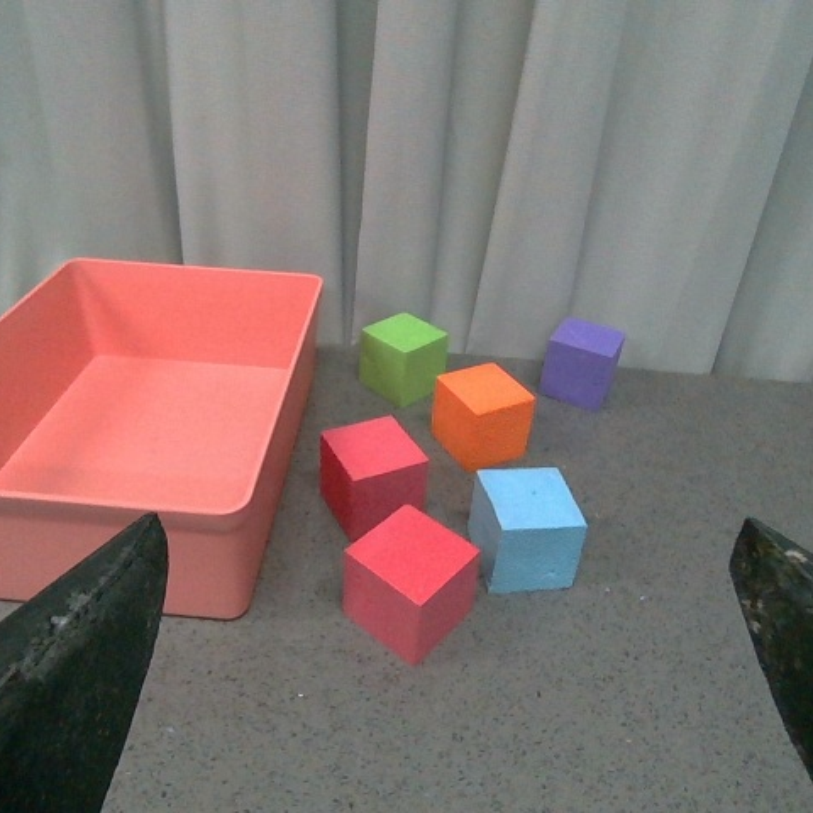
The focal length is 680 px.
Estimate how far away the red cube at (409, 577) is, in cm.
42.4
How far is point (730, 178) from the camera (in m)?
0.611
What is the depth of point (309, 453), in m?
0.579
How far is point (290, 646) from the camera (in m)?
0.416
